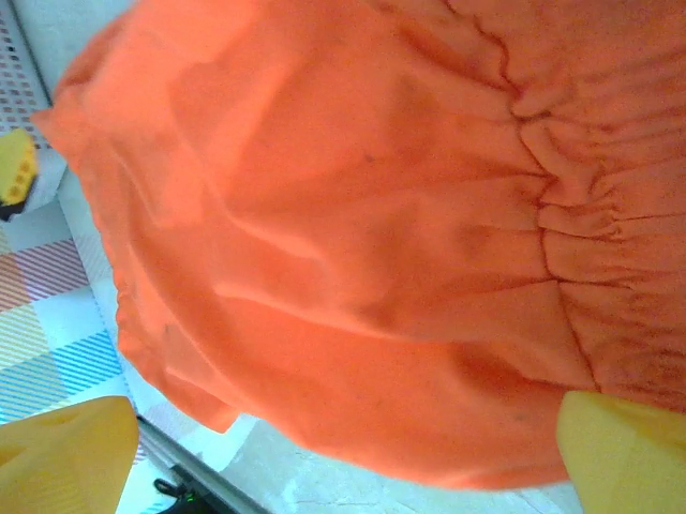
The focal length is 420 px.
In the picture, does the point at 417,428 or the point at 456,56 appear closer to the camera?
the point at 456,56

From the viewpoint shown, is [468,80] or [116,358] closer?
[468,80]

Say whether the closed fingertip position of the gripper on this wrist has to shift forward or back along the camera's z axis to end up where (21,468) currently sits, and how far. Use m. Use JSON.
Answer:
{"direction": "back", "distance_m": 0.029}

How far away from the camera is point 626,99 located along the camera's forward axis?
0.107 metres

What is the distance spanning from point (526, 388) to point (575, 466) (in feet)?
0.150

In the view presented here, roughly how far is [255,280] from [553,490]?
0.154 meters

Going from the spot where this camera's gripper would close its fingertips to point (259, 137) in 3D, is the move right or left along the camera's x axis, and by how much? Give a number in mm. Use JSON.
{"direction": "left", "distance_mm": 33}

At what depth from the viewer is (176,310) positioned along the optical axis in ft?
0.957

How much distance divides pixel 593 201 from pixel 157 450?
0.742 metres

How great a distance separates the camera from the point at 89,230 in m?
0.561

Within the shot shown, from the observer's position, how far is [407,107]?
131 mm

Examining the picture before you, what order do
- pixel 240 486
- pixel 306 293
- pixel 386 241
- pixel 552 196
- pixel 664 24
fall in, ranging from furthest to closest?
pixel 240 486
pixel 306 293
pixel 386 241
pixel 552 196
pixel 664 24

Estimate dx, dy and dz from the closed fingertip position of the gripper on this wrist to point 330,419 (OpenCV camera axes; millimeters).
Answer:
(-5, 41, 106)

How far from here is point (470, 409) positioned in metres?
0.143

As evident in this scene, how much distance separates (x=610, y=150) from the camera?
11.2 centimetres

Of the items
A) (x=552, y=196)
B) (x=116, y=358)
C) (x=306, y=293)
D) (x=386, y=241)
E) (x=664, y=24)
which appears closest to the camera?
(x=664, y=24)

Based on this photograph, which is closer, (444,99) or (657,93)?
(657,93)

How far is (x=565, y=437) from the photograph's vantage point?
0.090 meters

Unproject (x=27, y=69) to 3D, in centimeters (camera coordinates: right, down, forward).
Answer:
(-36.0, -22.0, 48.4)

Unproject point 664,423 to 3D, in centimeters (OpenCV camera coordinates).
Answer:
(5.7, 2.9, 7.3)

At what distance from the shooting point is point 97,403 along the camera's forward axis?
86 millimetres

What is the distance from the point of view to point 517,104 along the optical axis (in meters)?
0.122

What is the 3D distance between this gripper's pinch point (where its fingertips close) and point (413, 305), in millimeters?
59

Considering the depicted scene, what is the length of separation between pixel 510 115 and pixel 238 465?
40.9 cm

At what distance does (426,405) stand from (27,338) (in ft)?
2.484

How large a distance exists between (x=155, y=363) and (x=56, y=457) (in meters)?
0.392

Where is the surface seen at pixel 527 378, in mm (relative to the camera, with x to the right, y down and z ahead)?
(60, 38, 132)
